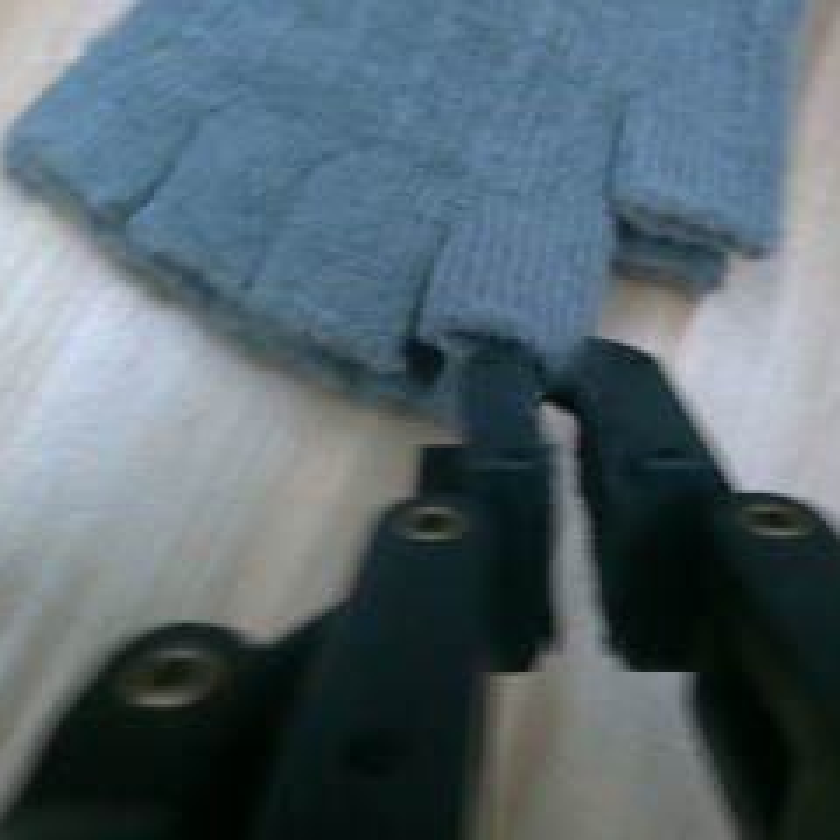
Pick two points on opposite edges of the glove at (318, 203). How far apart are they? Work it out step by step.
True size ≈ 11.6 cm
Endpoints: (61, 203), (778, 203)
Apparent size = 778 − 61 = 717 px
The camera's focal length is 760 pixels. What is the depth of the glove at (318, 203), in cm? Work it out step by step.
Distance = focal length × true size / apparent size = 760 × 11.6 / 717 = 12.3 cm
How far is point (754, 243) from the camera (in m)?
0.118
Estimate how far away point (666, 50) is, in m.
0.132
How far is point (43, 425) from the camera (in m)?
0.117
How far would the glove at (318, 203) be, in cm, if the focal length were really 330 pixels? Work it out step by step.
Distance = focal length × true size / apparent size = 330 × 11.6 / 717 = 5.3 cm
